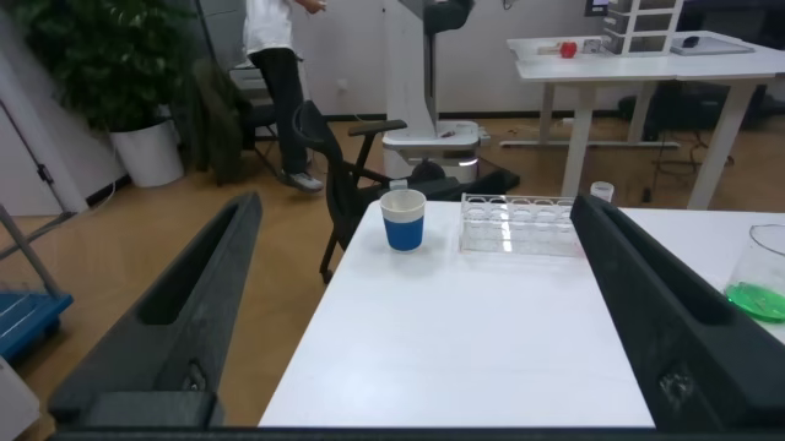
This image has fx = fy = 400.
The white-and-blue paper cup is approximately 6.4 centimeters in width.
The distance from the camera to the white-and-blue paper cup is 69.0 centimeters.
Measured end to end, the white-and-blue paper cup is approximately 10.4 centimeters.
